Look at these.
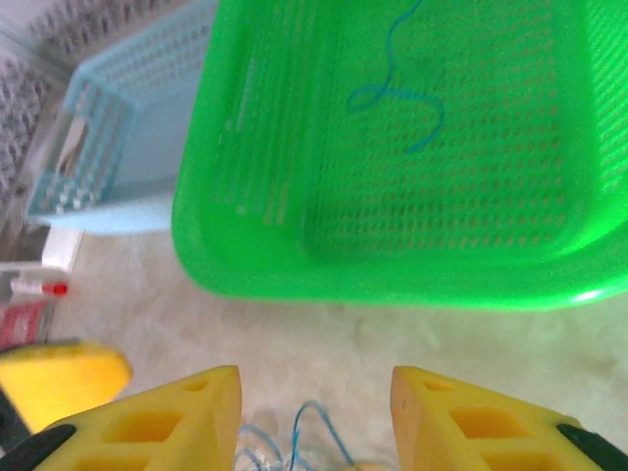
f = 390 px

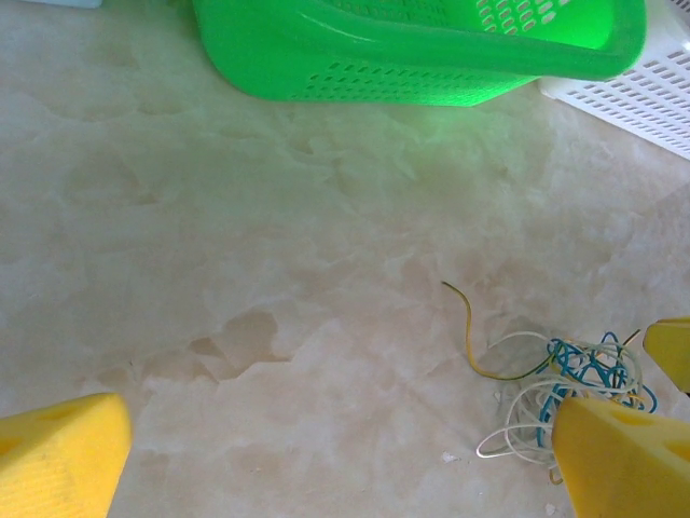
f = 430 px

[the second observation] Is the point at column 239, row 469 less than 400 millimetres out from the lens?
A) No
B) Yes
B
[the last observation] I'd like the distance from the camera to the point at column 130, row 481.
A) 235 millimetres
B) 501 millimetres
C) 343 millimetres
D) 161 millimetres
D
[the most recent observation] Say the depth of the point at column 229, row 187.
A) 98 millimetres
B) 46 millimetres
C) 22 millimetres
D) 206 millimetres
D
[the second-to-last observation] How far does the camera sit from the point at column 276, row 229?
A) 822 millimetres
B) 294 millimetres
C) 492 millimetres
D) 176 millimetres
B
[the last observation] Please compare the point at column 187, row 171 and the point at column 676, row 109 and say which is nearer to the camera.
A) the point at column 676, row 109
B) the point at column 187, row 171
B
